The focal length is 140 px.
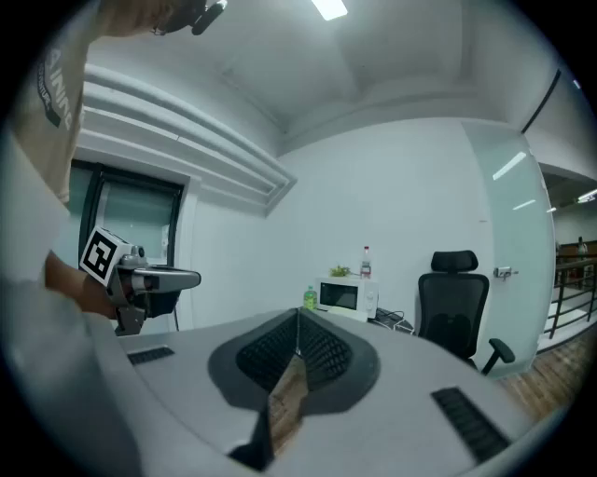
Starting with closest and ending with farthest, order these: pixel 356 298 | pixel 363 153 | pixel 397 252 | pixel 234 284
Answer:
pixel 356 298 < pixel 397 252 < pixel 363 153 < pixel 234 284

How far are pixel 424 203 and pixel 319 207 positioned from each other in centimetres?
99.0

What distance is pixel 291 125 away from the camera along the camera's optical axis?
2.03m

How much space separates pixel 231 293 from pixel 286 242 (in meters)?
0.86

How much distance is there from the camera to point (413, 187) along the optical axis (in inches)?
38.51

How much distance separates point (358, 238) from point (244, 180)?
1.49m

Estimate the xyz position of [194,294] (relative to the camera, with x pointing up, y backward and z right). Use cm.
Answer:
(-54.0, -111.4, -101.6)

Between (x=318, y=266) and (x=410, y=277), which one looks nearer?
(x=410, y=277)

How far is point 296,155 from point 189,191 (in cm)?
136.6

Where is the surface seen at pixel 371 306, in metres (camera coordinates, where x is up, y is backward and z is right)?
(-0.433, -0.787, 0.454)

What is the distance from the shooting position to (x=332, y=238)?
134.7cm

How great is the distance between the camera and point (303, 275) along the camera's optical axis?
1.48 metres

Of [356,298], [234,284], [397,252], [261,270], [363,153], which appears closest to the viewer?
[356,298]

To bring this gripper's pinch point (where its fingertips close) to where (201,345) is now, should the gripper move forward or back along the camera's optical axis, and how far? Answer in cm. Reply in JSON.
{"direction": "back", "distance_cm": 5.8}

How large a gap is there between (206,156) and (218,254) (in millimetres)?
1035

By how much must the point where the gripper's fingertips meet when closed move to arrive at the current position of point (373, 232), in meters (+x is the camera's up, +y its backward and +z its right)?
(0.110, -1.037, 0.646)

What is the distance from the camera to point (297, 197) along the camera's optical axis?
5.394 feet

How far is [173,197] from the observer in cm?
115.9

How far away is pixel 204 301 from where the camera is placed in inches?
46.84

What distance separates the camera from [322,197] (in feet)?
4.77

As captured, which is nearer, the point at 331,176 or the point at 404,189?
the point at 404,189

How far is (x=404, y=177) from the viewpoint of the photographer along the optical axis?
1024 mm

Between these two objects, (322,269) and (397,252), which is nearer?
(397,252)

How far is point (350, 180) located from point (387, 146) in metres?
0.53

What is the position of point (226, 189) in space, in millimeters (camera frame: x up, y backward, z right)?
(570, -1462, -852)

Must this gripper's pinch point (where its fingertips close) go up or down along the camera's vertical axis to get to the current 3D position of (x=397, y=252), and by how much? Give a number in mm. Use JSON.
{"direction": "down", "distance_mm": 62}

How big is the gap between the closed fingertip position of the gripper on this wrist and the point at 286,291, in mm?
1572
